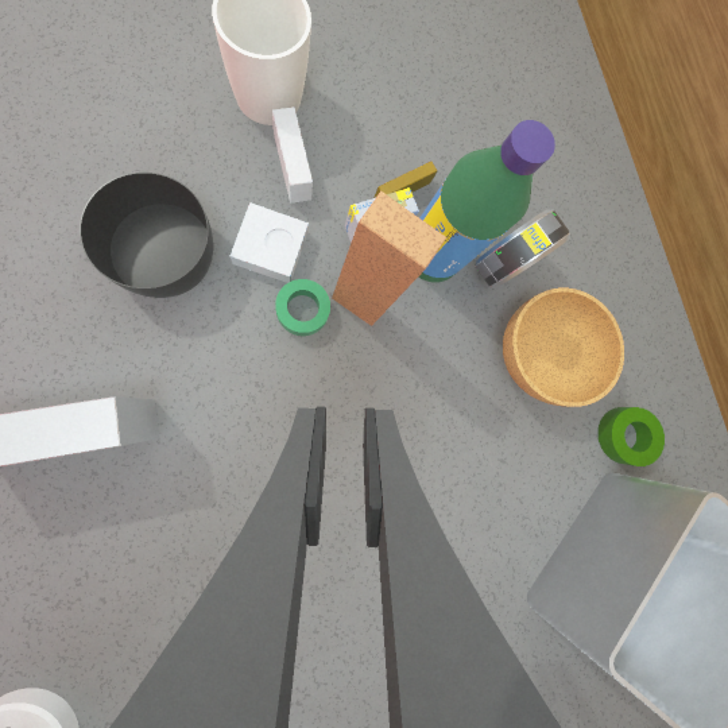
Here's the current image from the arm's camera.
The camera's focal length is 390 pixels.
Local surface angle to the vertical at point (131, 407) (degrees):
0
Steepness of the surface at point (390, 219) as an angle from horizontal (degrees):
0
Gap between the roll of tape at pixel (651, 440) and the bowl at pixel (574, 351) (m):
0.047
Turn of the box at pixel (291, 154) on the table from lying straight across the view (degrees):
76
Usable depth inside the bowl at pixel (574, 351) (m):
0.050
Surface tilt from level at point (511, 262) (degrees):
54
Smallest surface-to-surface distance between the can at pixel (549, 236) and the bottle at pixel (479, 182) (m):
0.005
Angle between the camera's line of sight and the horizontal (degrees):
77
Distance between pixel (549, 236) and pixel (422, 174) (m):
0.145
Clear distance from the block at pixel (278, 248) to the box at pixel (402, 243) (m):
0.046
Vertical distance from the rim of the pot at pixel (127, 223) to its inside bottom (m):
0.044
